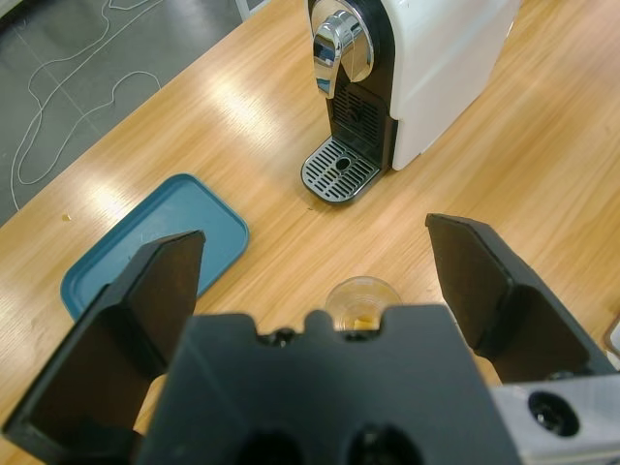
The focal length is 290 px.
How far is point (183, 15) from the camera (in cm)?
183.3
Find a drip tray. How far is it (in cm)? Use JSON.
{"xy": [336, 173], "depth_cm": 35.8}
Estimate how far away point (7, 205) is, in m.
1.537
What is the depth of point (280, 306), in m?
0.340
